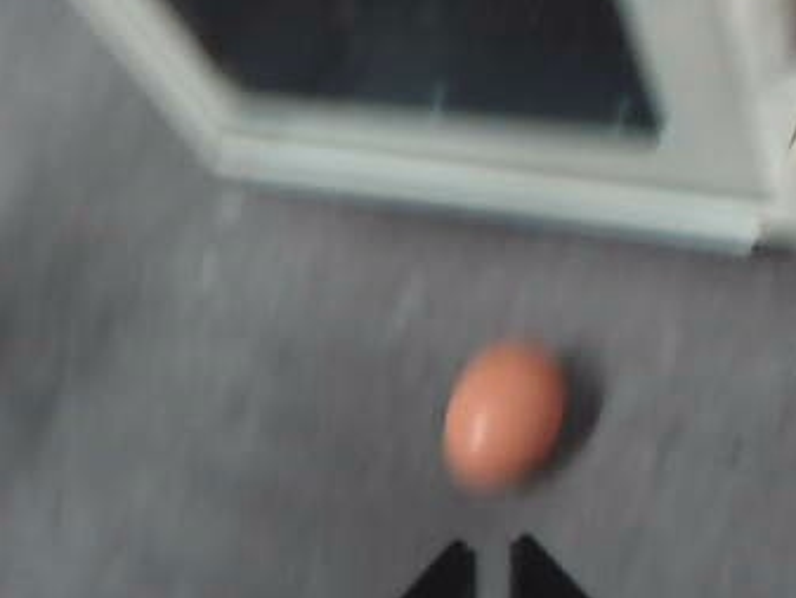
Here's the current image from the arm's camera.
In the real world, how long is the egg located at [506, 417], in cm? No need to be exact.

I'd put the egg located at [506, 417] at 6 cm.

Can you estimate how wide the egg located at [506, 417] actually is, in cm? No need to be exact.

roughly 4 cm

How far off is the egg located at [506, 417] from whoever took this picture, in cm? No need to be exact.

I'd say 39 cm.

